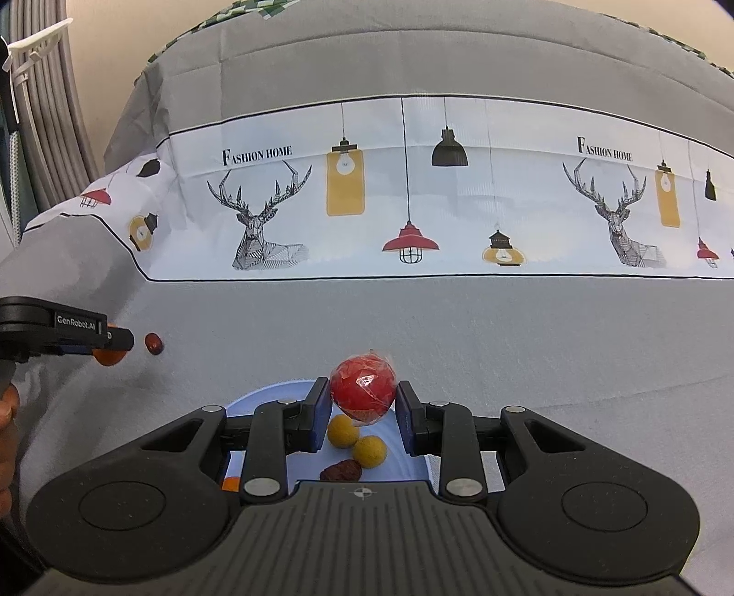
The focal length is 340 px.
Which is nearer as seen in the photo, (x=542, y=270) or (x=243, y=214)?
(x=542, y=270)

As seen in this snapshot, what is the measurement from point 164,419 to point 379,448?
0.224m

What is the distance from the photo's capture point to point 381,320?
390 millimetres

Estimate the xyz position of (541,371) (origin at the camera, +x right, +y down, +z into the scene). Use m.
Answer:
(0.178, 0.065, 0.307)

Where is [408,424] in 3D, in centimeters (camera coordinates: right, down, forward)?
(1.4, 3.6, 10.1)

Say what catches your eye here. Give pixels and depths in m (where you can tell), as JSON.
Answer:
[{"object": "pale blue plate", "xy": [276, 394]}, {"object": "red wrapped fruit", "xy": [363, 389], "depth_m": 0.131}, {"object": "dark dried fruit", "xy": [342, 470], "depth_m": 0.236}, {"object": "white printed band", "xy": [413, 206]}]

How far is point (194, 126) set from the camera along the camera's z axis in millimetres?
502

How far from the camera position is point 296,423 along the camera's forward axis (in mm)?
97

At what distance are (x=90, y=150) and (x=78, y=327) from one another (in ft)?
3.314

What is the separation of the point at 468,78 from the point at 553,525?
58.5cm

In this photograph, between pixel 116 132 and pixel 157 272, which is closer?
pixel 157 272

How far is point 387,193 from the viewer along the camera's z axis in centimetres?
51.2

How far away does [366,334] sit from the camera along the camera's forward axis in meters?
0.375

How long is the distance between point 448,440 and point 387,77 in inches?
21.80

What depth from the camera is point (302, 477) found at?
0.248 metres

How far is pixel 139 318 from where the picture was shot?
42.7 cm

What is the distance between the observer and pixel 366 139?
0.499 m
